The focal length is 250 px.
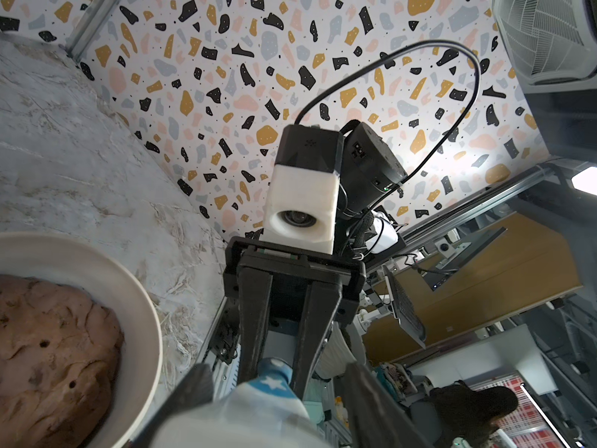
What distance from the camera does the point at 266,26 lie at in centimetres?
66.8

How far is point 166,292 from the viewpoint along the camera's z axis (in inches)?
20.45

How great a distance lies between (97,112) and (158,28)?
0.264 metres

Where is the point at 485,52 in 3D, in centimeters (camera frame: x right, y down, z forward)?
(47.6, -41.1, 70.0)

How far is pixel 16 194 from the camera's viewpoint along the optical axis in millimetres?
367

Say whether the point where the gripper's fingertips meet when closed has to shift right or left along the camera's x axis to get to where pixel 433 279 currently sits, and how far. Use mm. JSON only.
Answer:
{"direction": "right", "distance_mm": 386}

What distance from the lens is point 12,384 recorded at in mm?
196

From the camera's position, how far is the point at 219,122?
0.740 metres

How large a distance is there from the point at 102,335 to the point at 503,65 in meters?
1.011

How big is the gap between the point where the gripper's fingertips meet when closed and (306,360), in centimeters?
5.4

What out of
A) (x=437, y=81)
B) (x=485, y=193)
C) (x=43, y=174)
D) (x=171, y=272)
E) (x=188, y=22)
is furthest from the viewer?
(x=485, y=193)

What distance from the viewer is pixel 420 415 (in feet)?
6.676

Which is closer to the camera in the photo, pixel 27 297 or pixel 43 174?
pixel 27 297

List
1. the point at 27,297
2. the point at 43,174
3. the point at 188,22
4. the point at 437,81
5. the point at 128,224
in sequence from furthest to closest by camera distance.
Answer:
1. the point at 437,81
2. the point at 188,22
3. the point at 128,224
4. the point at 43,174
5. the point at 27,297

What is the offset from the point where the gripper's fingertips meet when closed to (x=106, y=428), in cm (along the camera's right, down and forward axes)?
(-19.0, 14.1, 14.2)

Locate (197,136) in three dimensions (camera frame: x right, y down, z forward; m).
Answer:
(-0.311, -0.247, 0.750)

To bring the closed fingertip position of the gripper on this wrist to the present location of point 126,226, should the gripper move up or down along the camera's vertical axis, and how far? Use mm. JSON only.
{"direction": "up", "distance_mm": 48}

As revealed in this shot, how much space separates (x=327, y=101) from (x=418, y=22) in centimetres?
27.3

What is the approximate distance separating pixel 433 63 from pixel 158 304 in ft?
2.856

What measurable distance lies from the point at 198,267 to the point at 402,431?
651mm

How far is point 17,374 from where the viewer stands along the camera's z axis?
202 millimetres

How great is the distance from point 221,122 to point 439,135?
2.092 ft

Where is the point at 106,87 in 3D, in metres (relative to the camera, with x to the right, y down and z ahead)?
(-0.556, -0.367, 0.700)

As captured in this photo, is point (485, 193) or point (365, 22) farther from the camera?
point (485, 193)

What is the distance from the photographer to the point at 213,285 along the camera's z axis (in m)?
0.660

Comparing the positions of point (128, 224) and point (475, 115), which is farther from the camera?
point (475, 115)

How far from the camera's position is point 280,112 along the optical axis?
73.5 cm
